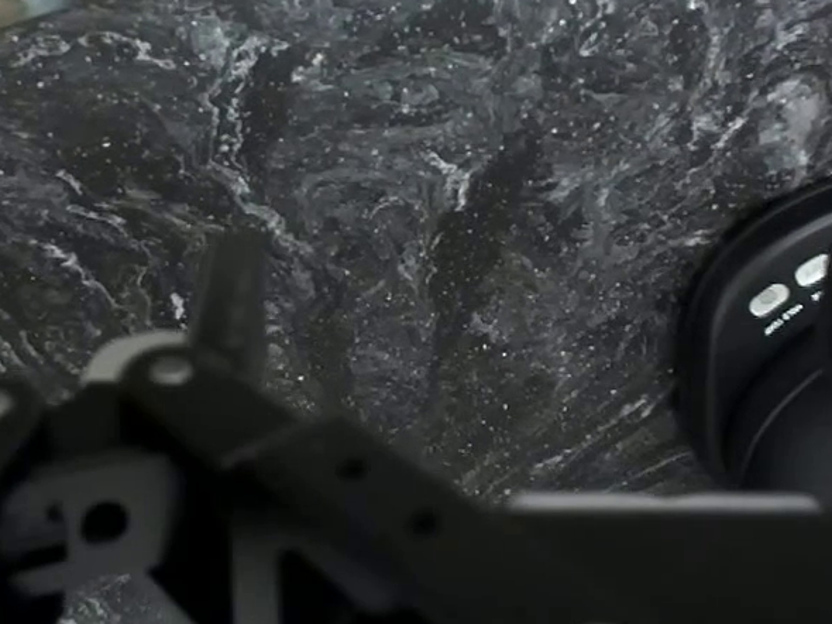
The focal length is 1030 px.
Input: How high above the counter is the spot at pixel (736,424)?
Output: approx. 4 centimeters
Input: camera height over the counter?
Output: approx. 33 centimeters
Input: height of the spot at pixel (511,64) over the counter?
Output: approx. 0 centimeters
